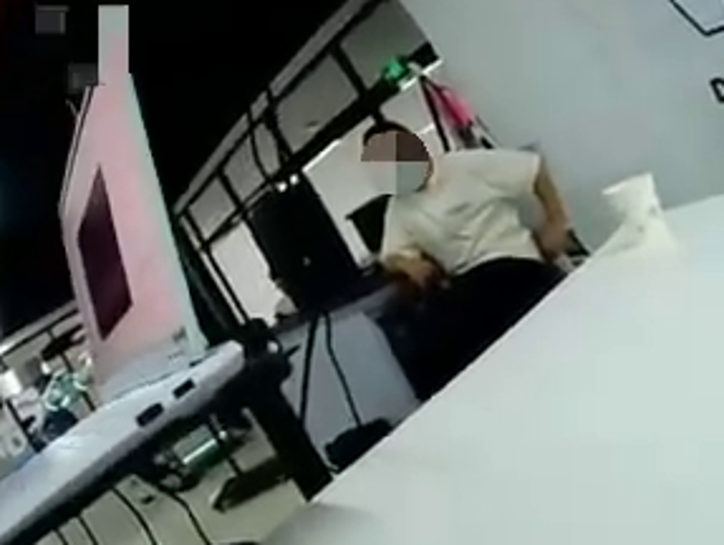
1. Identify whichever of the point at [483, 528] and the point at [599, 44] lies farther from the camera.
the point at [599, 44]
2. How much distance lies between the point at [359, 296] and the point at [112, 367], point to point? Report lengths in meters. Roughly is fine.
~1.5 meters
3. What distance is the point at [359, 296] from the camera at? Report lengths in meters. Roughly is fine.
~2.0 meters
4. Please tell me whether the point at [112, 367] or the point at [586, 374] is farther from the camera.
the point at [112, 367]
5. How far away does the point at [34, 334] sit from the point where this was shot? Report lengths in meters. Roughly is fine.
~4.8 meters
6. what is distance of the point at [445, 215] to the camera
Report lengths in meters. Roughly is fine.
~1.8 meters
